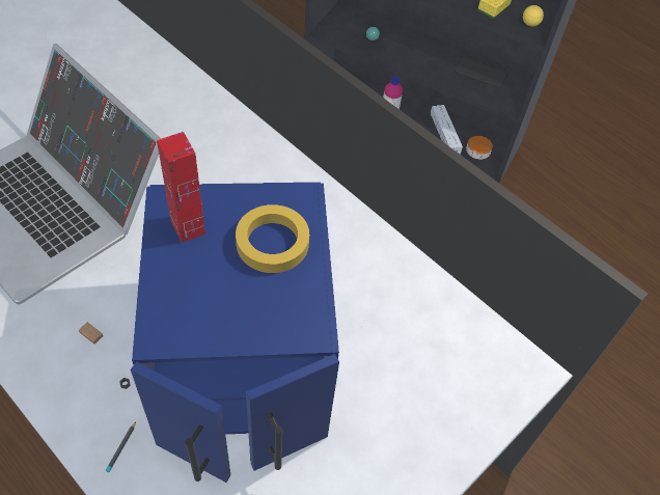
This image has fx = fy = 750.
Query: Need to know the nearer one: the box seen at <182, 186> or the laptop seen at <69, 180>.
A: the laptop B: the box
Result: B
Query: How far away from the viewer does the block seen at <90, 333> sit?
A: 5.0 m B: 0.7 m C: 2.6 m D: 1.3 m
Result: D
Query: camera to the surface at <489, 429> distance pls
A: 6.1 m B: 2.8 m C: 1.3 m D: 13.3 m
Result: C
